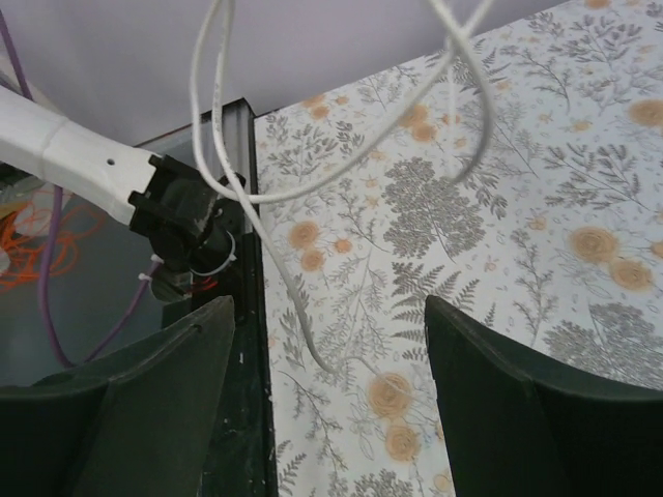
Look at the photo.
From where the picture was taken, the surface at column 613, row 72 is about 48.0 cm away.
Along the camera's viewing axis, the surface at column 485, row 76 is 53.1 cm out.
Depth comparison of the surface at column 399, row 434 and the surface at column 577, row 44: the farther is the surface at column 577, row 44.
